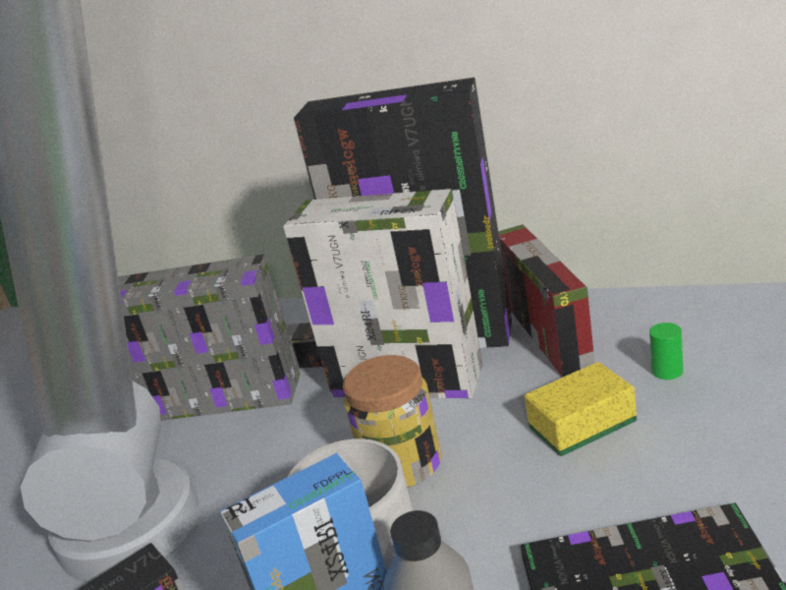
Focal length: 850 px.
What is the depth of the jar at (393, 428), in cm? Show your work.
Physical size: about 12.1 cm
Opposite edges: (376, 357), (408, 486)
Apparent size = sqrt((408 - 376)^2 + (486 - 357)^2) = 133 px
Depth = focal length * physical size / apparent size = 850 * 12.1 / 133 = 77.3 cm
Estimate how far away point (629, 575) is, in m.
0.620
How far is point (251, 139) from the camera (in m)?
1.232
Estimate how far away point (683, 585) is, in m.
0.603
